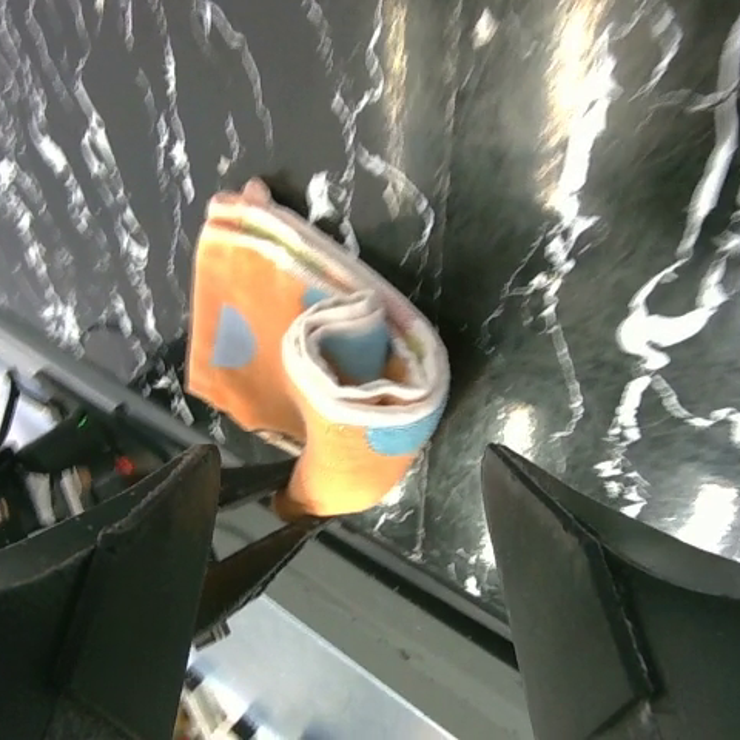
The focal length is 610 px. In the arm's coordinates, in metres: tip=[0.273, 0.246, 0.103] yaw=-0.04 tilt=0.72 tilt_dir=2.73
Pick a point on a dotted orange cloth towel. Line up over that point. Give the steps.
Dotted orange cloth towel: at (310, 350)
Spot straight below the gripper: (524, 308)
Error right in the image ≈ -0.053 m
Error up in the image ≈ -0.012 m
Image right, in the arm's axes = (cos(yaw), sin(yaw)) = (cos(-0.04), sin(-0.04)) = (0.999, -0.040)
Image up, in the arm's axes = (-sin(yaw), cos(yaw)) = (0.040, 0.999)
Move = error right · image right + error up · image up = -0.053 · (0.999, -0.040) + (-0.012) · (0.040, 0.999) = (-0.053, -0.010) m
Target = tip + move = (0.273, 0.246) + (-0.053, -0.010) = (0.220, 0.236) m
Length of the move = √((-0.053)² + (-0.010)²) = 0.054 m
Already lined up (within 0.02 m)? 0.054 ≥ 0.02, so no
